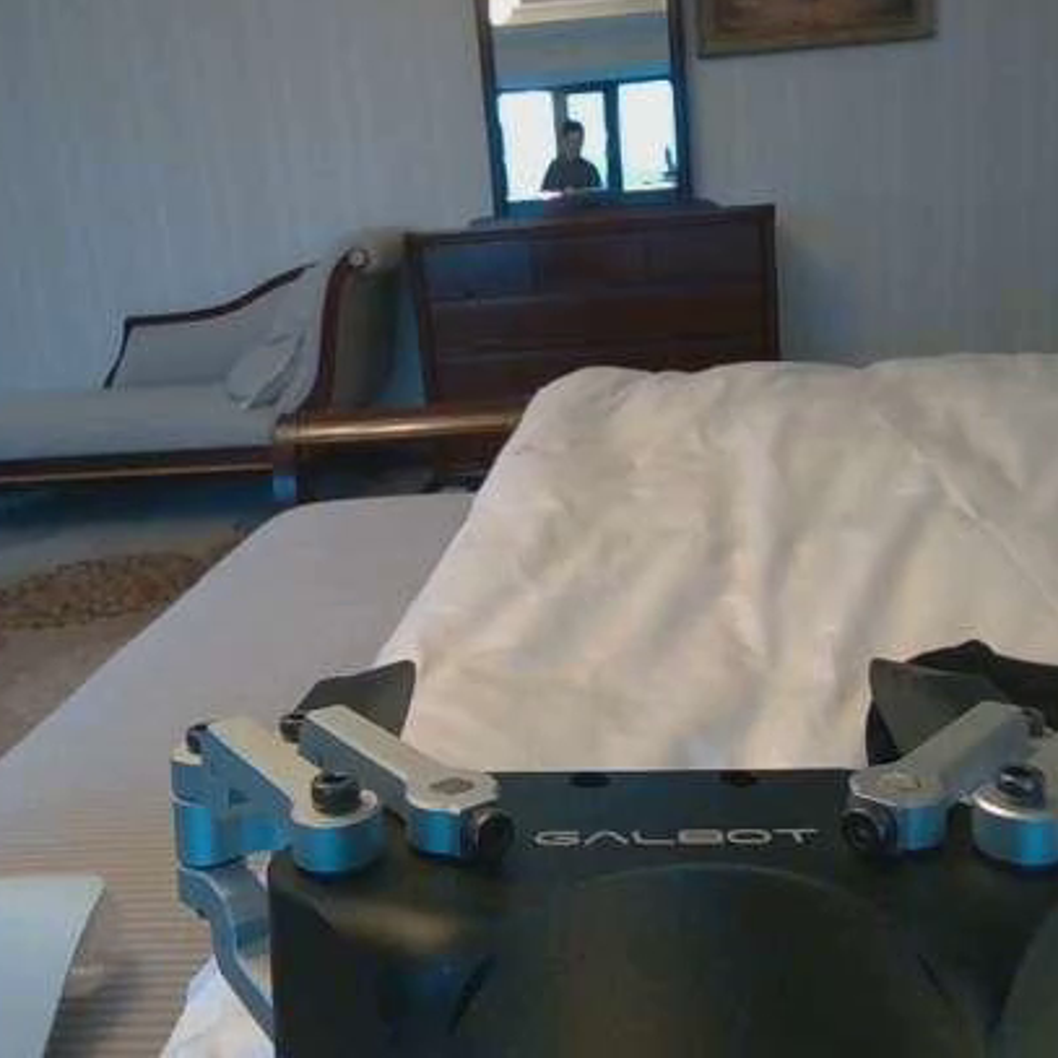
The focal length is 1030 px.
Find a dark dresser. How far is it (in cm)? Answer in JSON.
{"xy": [640, 289], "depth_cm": 321.9}
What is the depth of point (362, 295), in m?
3.15
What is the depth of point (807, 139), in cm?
355.8
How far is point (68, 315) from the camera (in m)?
3.83
